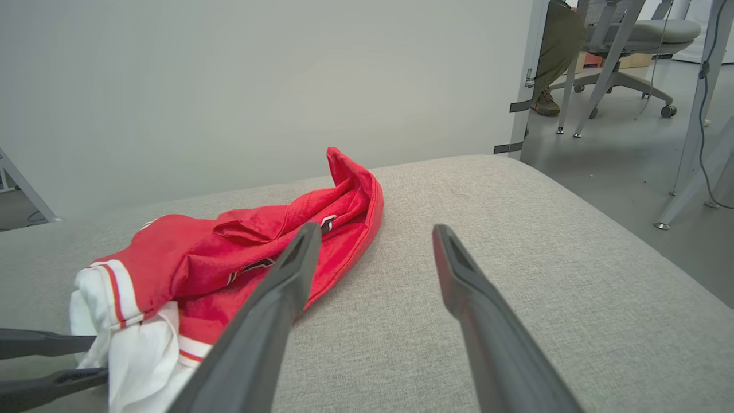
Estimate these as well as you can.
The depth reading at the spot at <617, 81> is 61.0 inches.
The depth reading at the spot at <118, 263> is 8.5 inches.
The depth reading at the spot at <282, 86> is 21.6 inches.
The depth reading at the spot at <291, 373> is 7.5 inches.
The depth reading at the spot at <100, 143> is 23.5 inches.
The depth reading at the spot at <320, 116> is 23.1 inches.
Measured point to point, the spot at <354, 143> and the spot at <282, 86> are 7.2 inches apart.
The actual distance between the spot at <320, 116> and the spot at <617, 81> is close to 74.4 inches.
